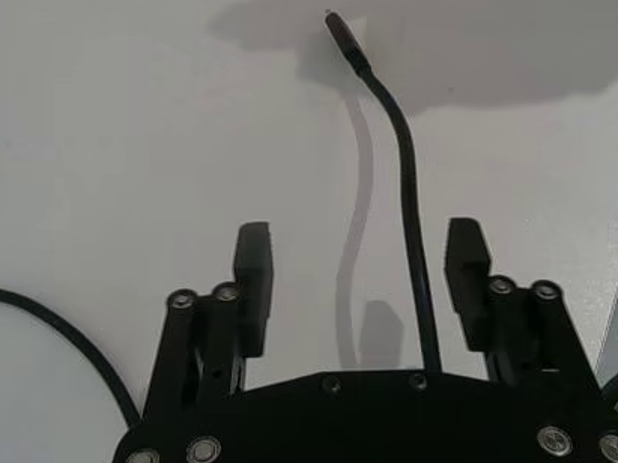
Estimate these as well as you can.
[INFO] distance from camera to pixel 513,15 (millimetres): 246
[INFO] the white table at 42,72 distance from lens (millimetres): 289
